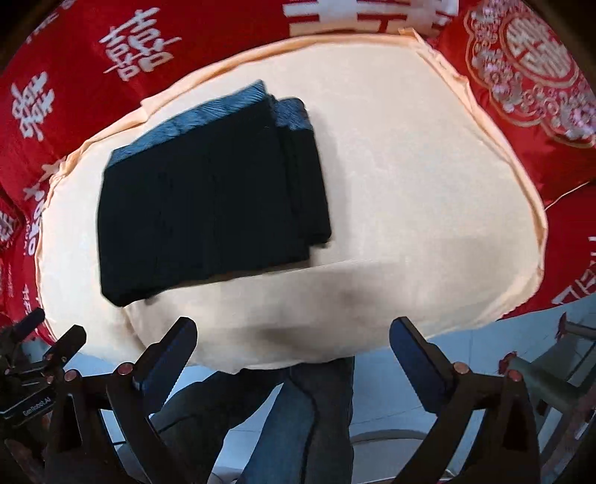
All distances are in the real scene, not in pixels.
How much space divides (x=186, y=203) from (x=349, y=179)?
0.577ft

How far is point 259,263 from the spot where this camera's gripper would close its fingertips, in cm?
6.7

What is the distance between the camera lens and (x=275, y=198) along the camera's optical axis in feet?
0.596

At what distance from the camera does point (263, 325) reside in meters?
0.257

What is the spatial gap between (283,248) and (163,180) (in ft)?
0.481

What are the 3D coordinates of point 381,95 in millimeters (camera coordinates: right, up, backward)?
(127, 223, -252)

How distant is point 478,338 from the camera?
0.617 metres

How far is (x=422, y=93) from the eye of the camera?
0.790 ft

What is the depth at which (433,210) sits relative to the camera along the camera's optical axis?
8.94 inches

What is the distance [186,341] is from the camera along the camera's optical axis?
9.9cm

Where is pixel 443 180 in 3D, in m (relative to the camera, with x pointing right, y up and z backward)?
(0.184, 0.088, -0.226)

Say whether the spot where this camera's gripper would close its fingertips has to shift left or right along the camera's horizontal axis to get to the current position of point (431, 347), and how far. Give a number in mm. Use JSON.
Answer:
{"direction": "right", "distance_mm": 57}

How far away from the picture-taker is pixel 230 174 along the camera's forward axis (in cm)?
18.9

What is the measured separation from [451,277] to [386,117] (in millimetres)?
219

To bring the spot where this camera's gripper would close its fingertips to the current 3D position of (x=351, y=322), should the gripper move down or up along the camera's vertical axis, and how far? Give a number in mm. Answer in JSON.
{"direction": "down", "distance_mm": 42}

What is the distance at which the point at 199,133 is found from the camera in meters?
0.200

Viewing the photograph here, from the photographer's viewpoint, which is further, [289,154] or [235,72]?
[235,72]

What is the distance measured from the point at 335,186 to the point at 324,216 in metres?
0.064

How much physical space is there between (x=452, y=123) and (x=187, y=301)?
17.29 inches

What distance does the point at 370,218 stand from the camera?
0.239 meters

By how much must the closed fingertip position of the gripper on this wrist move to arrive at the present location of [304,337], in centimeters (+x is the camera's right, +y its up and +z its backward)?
(1.3, -6.2, -12.6)

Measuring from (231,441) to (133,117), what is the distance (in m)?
1.188

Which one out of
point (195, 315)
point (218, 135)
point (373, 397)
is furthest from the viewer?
point (373, 397)

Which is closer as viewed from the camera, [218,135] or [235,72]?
[218,135]

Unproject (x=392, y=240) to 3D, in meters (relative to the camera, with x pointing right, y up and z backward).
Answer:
(0.109, 0.013, -0.234)

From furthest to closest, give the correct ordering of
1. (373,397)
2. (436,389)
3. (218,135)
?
(373,397)
(218,135)
(436,389)

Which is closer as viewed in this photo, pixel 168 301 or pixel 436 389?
pixel 436 389
